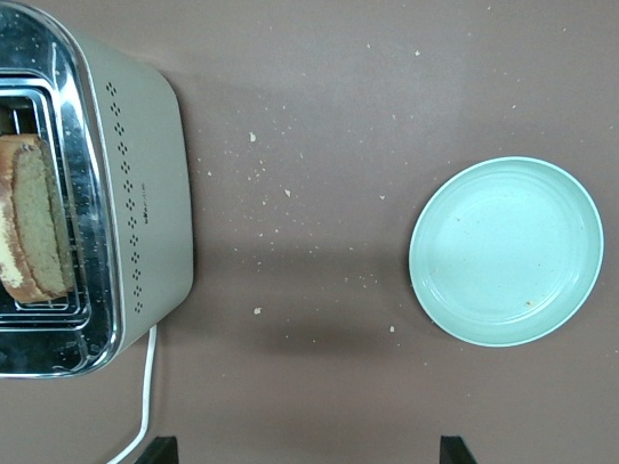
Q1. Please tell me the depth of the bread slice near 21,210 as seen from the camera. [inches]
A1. 9.8

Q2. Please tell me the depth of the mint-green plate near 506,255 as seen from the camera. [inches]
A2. 18.5

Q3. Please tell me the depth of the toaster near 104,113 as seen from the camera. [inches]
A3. 11.4

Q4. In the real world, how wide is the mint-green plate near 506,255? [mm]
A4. 199

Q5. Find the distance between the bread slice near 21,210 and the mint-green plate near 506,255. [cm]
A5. 42.2

